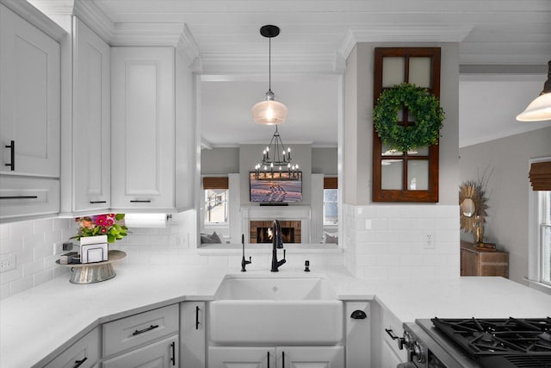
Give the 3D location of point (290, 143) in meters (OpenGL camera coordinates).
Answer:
(0.35, 0.93, -7.04)

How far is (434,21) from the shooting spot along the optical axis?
1.89 meters

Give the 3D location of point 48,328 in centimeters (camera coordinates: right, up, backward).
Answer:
(-94, -60, -127)

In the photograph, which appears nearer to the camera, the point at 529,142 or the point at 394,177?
the point at 394,177

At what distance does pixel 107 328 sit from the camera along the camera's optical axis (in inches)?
56.0

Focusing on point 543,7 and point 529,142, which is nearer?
point 543,7

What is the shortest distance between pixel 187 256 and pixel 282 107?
4.28 ft

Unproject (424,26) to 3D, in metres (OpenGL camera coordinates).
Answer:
(0.93, 0.99, -1.92)

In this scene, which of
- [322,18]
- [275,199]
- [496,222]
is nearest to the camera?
[322,18]

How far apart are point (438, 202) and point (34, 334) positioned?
2228 millimetres

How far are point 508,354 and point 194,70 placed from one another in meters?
2.38

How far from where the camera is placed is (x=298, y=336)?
1.65 metres

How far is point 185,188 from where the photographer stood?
2.15 m

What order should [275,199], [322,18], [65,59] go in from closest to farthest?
[65,59], [322,18], [275,199]

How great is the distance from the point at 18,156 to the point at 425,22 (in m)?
2.26

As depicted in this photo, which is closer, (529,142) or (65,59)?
(65,59)

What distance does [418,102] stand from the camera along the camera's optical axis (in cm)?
190

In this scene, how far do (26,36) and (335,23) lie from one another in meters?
1.60

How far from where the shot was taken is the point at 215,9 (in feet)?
5.77

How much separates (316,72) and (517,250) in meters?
4.82

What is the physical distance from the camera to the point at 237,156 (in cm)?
728

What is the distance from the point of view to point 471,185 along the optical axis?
6.13m

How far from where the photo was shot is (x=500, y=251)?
534 cm
